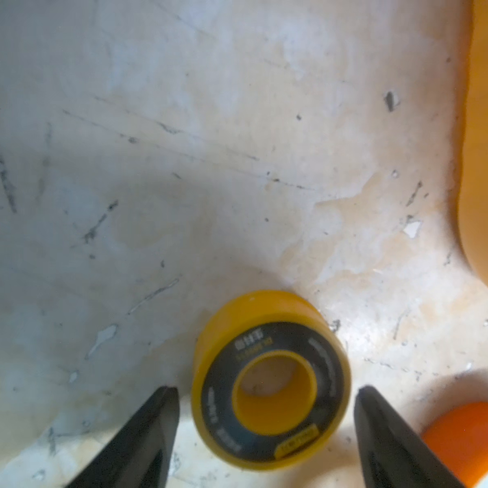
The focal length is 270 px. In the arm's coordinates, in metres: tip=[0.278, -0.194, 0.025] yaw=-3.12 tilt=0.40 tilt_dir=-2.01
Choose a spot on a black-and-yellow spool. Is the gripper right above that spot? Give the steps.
Black-and-yellow spool: at (270, 380)
Spot straight below the gripper: (266, 379)
Gap right in the picture ≈ 0.001 m
Gap up in the picture ≈ -0.001 m
Picture right, in the arm's axes = (cos(yaw), sin(yaw)) = (cos(-3.12), sin(-3.12)) = (-1.000, -0.022)
Picture up, in the arm's axes = (-sin(yaw), cos(yaw)) = (0.022, -1.000)
Move = gap right × picture right + gap up × picture up = 0.001 × (-1.000, -0.022) + (-0.001) × (0.022, -1.000) = (-0.001, 0.001) m
New position = tip + move = (0.278, -0.194) + (-0.001, 0.001) = (0.277, -0.193) m
Length of the move = √((-0.001)² + 0.001²) = 0.001 m
Lined up (within 0.02 m)? 0.001 < 0.02, so yes
